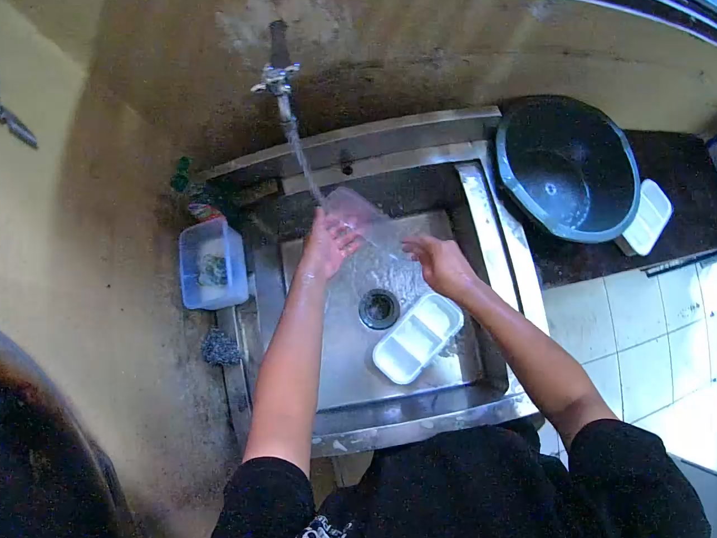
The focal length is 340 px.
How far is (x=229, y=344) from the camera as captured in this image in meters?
0.643

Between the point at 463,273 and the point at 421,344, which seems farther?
the point at 421,344

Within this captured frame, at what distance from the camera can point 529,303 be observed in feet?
2.034

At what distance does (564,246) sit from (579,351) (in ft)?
2.647

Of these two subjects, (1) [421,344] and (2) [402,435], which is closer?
(2) [402,435]

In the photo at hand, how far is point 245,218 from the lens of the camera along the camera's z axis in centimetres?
68.7

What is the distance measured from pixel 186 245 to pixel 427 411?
2.368ft

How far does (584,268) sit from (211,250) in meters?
0.916

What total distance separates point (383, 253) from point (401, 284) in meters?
0.096

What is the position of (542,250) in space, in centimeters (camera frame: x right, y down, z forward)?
(43.8, -5.2, 73.0)

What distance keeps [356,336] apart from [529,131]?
2.213ft

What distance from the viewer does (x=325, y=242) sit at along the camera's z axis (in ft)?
1.818

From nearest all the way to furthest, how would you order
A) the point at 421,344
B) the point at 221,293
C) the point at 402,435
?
1. the point at 402,435
2. the point at 221,293
3. the point at 421,344

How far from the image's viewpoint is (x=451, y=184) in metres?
0.796

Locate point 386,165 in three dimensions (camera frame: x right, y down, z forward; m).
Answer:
(0.060, -0.229, 0.731)

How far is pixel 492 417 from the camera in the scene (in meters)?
0.577

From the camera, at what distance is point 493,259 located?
0.663 metres

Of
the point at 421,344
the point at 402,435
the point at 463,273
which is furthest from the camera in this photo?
the point at 421,344

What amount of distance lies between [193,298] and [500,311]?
56.0cm

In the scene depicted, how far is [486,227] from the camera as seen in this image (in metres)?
0.682

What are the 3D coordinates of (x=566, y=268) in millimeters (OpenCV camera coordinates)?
(520, -10, 741)

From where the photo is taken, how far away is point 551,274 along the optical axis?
741 millimetres
